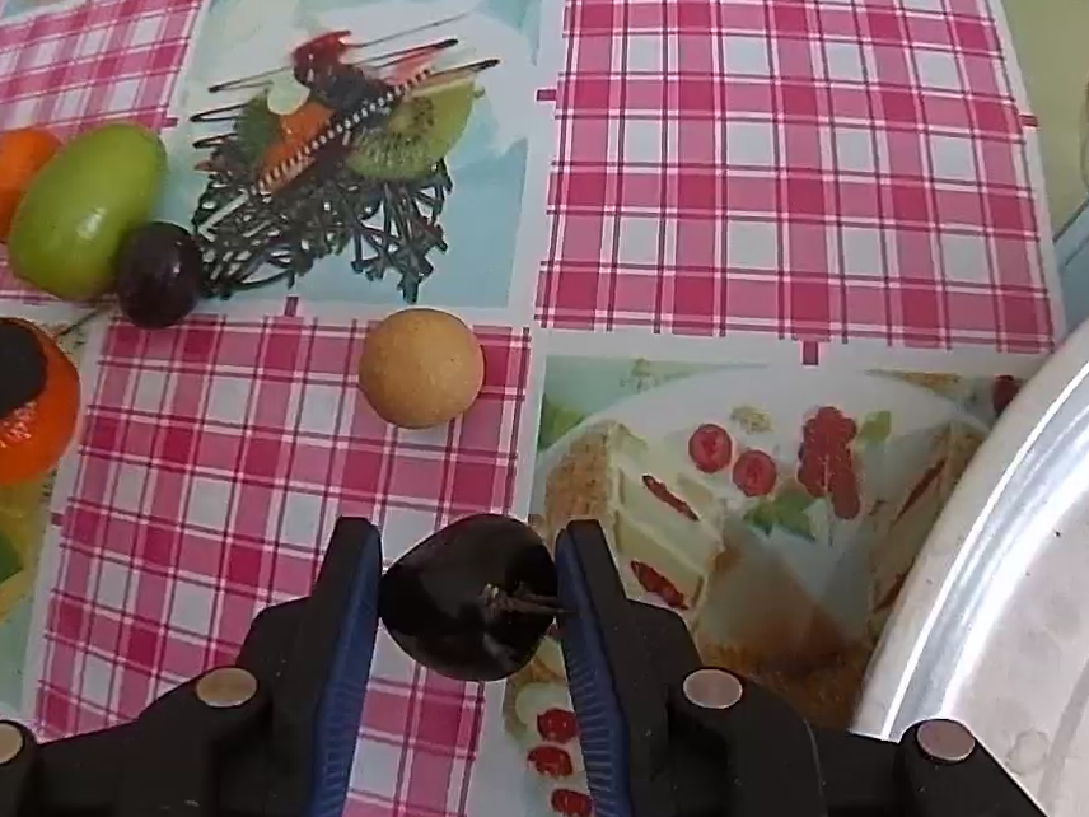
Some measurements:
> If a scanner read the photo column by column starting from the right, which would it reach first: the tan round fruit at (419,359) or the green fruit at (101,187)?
the tan round fruit
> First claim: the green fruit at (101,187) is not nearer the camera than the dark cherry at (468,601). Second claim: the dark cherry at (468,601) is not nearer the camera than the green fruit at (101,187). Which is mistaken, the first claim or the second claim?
the second claim
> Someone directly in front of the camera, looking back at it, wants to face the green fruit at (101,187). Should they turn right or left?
right
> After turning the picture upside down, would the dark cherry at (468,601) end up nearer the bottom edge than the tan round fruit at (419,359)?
no
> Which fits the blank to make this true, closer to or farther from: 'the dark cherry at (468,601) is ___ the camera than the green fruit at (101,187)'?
closer to
